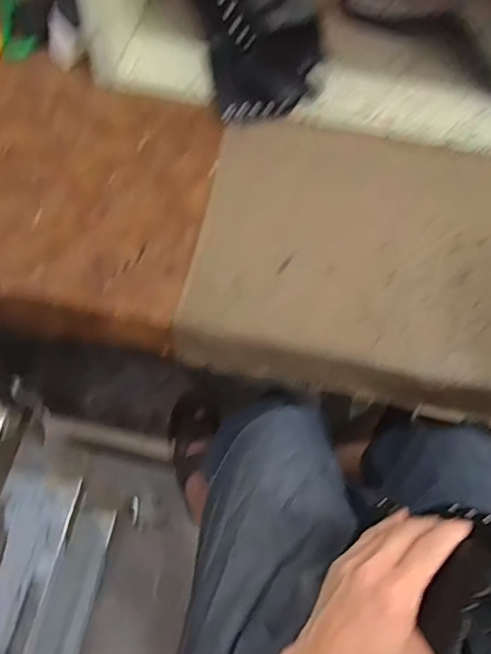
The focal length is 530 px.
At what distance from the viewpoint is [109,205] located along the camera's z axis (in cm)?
57.2

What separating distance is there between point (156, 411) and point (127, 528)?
0.263 meters

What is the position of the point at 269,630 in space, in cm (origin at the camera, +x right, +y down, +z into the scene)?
(2.1, 27.2, 44.8)

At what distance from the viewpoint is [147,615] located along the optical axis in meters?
0.999

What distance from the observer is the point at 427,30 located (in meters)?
0.680

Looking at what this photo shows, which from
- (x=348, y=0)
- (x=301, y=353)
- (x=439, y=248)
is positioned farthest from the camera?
(x=348, y=0)

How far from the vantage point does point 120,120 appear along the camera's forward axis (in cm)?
62.3

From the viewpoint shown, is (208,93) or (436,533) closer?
(436,533)

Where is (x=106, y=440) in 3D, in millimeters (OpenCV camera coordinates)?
(-273, 224, 1010)

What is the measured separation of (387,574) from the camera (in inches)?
12.72

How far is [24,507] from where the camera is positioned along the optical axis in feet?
2.089

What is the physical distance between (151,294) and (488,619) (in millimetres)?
397

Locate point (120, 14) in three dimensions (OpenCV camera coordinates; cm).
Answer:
(-14.4, -35.5, 63.3)

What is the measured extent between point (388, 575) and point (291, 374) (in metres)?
0.249

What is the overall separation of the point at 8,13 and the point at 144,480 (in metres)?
0.790

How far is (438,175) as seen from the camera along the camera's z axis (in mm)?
611

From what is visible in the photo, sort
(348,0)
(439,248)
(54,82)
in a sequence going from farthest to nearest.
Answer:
(348,0) > (54,82) > (439,248)

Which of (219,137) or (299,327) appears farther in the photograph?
(219,137)

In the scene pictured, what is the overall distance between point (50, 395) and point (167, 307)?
70.7cm

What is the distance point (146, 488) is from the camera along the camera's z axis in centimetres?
103.5

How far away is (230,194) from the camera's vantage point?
0.586 metres

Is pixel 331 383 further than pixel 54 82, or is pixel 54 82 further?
pixel 54 82

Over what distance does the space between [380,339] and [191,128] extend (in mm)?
324
